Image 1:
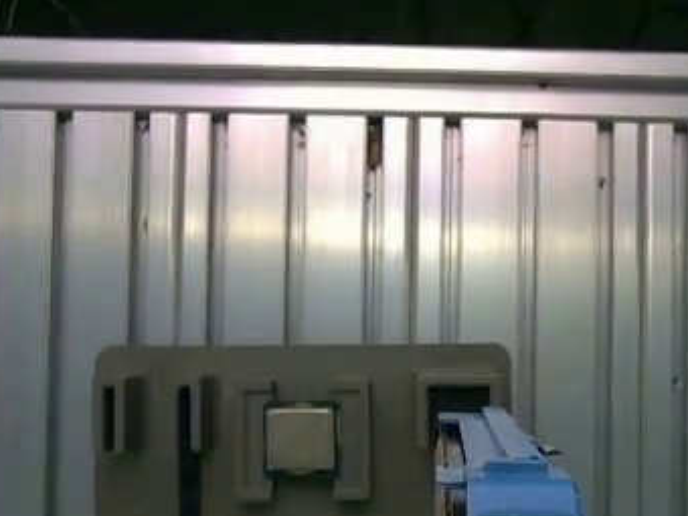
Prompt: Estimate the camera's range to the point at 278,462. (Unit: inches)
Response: 15.3 inches

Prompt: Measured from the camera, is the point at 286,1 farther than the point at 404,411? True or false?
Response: True

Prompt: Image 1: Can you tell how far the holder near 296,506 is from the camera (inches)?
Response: 15.6 inches

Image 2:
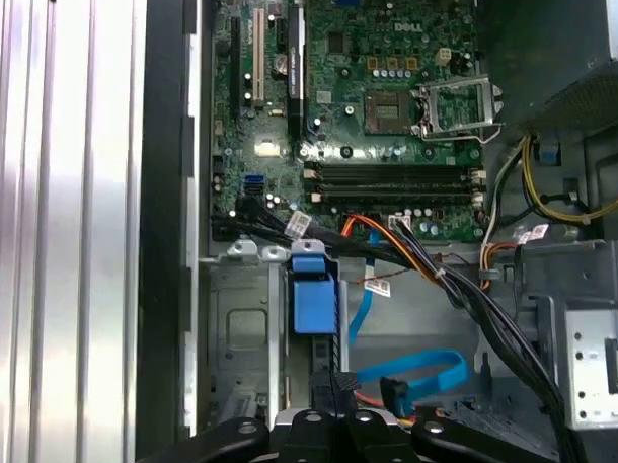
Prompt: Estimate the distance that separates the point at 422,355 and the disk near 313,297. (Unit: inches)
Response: 3.3 inches

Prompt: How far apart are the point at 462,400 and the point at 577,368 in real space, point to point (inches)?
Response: 6.8 inches

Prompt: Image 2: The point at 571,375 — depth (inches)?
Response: 8.2 inches

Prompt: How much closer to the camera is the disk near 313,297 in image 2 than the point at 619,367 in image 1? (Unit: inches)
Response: 7.4 inches

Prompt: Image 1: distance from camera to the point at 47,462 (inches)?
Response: 16.6 inches

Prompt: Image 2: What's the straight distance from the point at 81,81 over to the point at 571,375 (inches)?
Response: 17.6 inches

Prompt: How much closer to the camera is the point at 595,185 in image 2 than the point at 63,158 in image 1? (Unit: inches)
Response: 2.6 inches

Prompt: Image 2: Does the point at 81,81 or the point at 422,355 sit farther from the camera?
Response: The point at 81,81

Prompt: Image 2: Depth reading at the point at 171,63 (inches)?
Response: 7.9 inches

